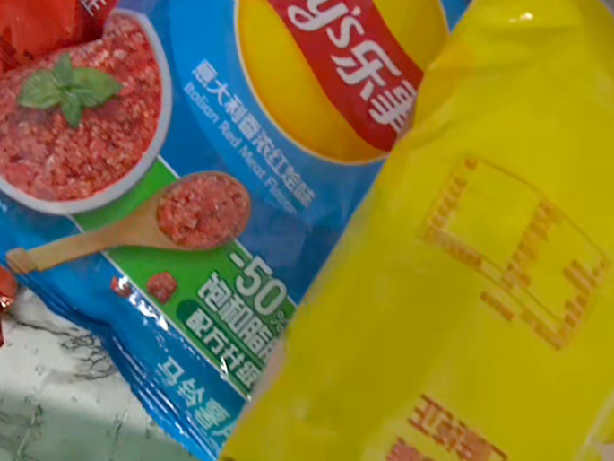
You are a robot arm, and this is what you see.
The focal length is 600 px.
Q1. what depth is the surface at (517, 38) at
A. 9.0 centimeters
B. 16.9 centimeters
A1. B

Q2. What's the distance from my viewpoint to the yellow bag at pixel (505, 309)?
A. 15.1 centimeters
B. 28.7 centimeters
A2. A

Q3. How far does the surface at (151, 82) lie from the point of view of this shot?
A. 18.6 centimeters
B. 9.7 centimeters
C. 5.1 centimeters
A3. A

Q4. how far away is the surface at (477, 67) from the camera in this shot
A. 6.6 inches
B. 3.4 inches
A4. A

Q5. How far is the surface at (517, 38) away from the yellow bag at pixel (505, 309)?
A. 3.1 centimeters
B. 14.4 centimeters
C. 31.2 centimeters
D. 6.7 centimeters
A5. D

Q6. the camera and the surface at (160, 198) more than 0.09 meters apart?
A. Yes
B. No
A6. A

